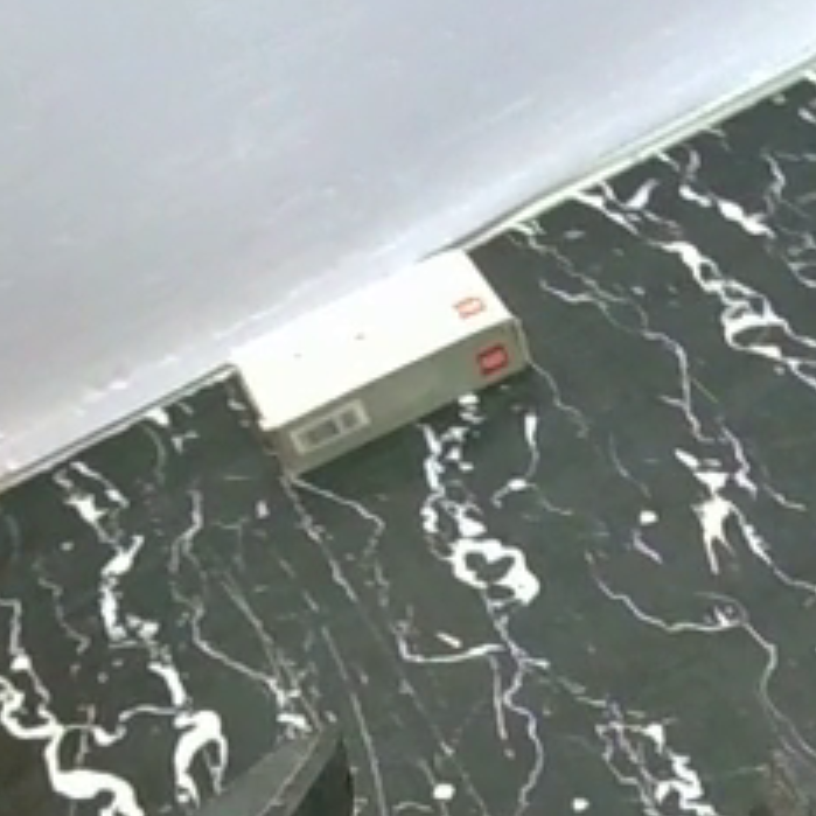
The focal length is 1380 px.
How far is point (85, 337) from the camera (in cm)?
62.2
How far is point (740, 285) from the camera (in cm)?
60.6
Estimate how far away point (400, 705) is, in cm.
50.3
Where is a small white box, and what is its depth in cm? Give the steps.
Position in the image: (425, 337)
Edges: (258, 416), (502, 302)
Apparent size = √((502 − 258)² + (416 − 302)²) = 269 px
Physical size ≈ 11.2 cm
Depth = focal length × physical size / apparent size = 1380 × 11.2 / 269 = 57.5 cm
